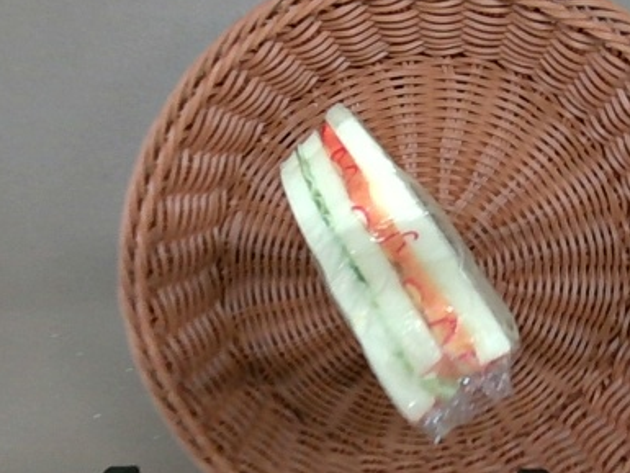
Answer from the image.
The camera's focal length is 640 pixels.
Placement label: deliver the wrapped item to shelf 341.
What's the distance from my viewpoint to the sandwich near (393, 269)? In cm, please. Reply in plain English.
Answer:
Roughly 23.9 centimeters from the viewpoint.
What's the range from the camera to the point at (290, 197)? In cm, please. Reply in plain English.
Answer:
It's 29.2 centimeters away.
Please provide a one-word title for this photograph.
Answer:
Sandwich
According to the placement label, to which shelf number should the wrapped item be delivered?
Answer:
The wrapped item should be delivered to shelf 341.
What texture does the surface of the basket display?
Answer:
The basket displays a woven wicker texture, with strands radiating across its base.
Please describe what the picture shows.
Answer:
The picture shows a sandwich in clear plastic wrap lying inside a round, brown woven basket on a grey surface.
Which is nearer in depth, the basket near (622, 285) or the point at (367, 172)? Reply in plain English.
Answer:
Looks like the point at (367, 172).
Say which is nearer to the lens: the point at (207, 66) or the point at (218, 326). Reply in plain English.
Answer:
The point at (207, 66) is the nearer one.
